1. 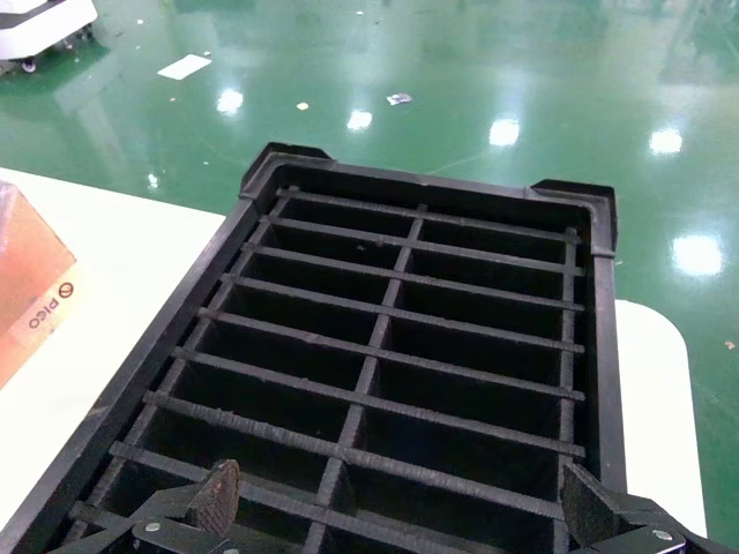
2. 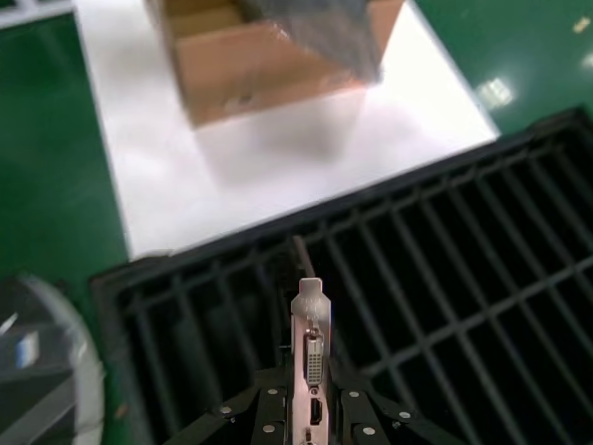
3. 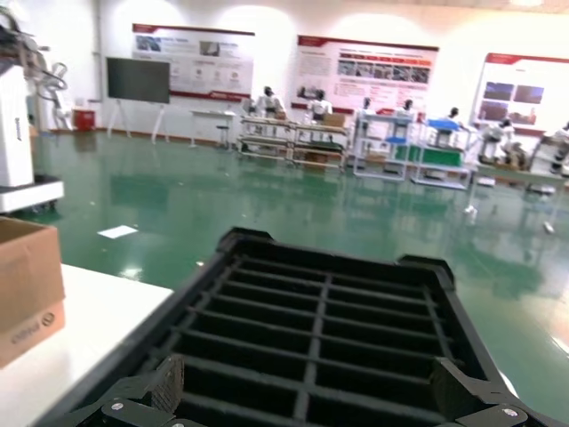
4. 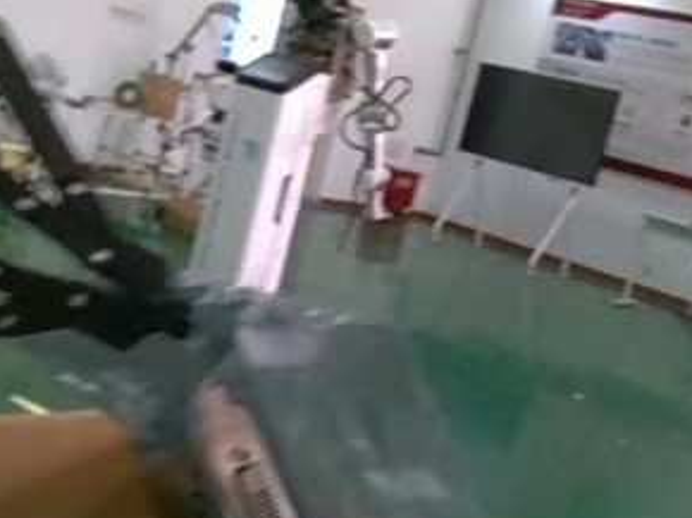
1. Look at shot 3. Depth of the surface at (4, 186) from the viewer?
about 2.69 m
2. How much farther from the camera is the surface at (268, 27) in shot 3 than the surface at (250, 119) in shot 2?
5.43 m
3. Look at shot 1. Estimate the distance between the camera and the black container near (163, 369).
about 0.34 m
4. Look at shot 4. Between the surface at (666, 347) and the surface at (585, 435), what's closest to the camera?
the surface at (585, 435)
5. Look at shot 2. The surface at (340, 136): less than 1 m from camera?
yes
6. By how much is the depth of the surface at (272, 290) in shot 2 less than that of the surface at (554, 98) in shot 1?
1.85 m
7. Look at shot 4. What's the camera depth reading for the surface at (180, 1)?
about 6.42 m
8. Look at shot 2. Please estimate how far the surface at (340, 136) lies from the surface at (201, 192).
about 0.23 m
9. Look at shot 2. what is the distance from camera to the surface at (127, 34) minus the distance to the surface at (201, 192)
about 0.10 m
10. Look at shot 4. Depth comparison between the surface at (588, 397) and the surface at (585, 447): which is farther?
the surface at (588, 397)
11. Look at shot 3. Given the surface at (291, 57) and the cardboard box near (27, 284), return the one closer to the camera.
the cardboard box near (27, 284)
